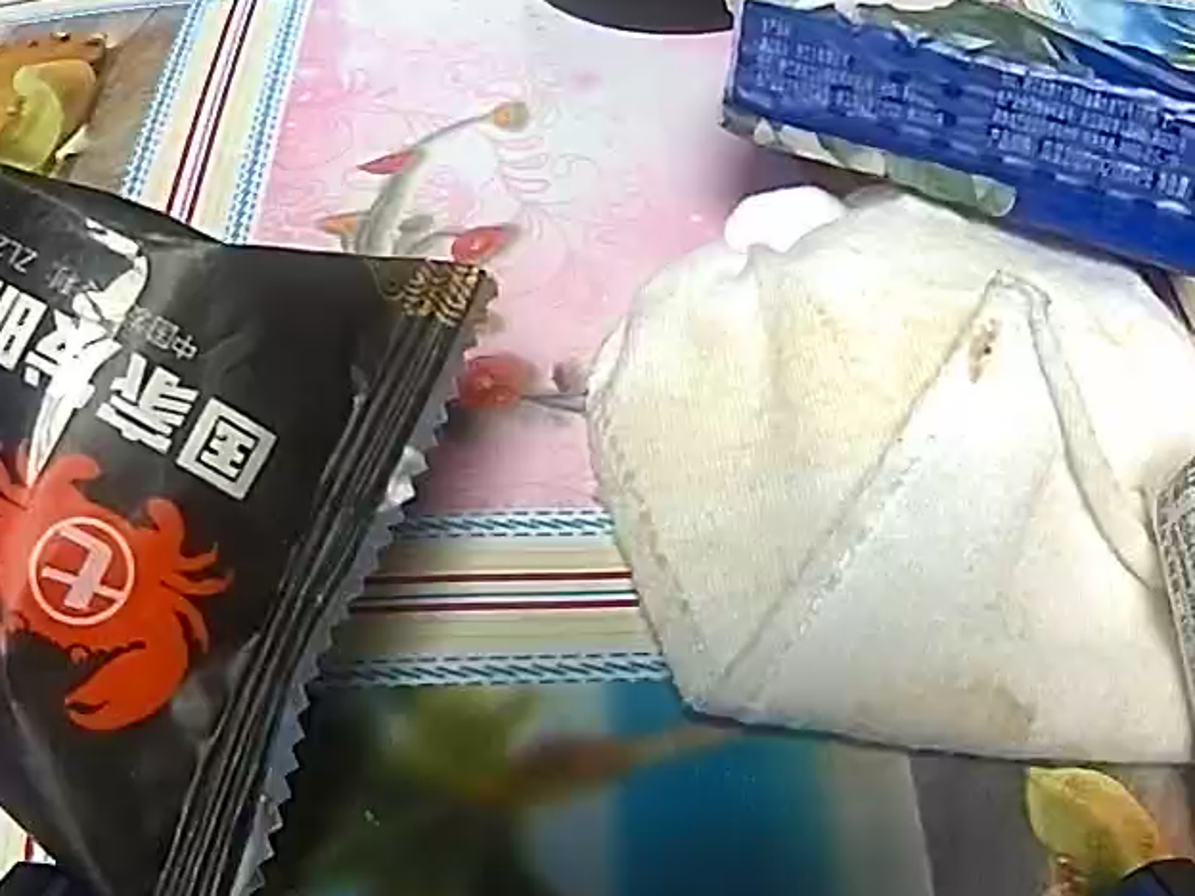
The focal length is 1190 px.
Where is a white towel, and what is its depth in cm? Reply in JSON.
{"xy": [879, 437], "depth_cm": 12.3}
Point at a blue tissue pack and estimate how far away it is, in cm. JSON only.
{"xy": [987, 108], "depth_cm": 13.0}
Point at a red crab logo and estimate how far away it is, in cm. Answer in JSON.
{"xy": [41, 558], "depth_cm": 9.8}
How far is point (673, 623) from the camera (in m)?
0.125
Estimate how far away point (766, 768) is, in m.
0.120
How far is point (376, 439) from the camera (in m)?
0.110
